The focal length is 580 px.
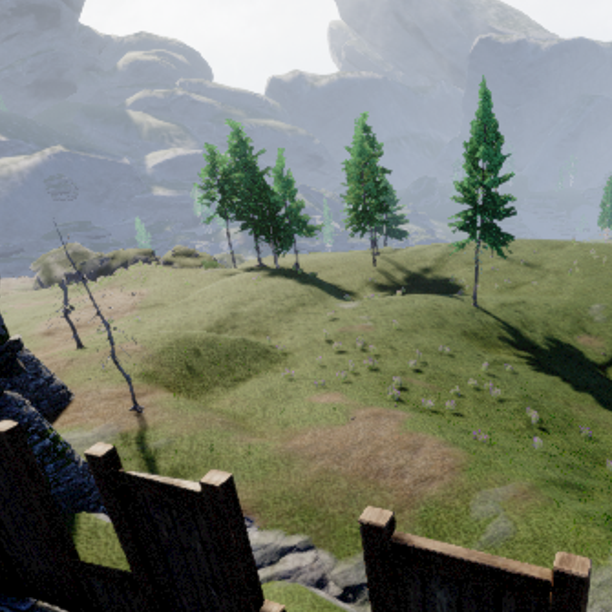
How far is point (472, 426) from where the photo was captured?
79.5 ft

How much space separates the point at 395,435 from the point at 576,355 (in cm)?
1942

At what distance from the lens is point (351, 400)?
1129 inches

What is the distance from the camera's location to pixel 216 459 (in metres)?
24.1

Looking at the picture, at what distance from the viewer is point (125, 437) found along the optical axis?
25.9 meters

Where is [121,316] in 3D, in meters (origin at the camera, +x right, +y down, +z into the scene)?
(-14.84, 1.40, 52.67)

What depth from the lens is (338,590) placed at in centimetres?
1785

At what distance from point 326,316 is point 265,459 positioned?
20.2 metres

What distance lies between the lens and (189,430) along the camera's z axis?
26.4 metres

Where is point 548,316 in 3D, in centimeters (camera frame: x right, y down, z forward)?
(1833, 85, 4189)

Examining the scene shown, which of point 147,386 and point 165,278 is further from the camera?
point 165,278

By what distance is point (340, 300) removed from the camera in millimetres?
46893

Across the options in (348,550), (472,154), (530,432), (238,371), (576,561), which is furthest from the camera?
(472,154)

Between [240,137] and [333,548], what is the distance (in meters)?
47.0

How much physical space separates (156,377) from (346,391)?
10.2 metres

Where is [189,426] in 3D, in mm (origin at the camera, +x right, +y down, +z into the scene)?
(-5001, 5508, 26750)

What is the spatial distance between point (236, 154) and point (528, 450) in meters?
43.1

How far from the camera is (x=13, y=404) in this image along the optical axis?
1992 centimetres

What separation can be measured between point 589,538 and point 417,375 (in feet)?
54.8

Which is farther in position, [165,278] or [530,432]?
[165,278]

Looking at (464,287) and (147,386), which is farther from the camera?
(464,287)

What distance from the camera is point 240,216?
204 ft

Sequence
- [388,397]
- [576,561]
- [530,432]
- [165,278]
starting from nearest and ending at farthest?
[576,561] < [530,432] < [388,397] < [165,278]
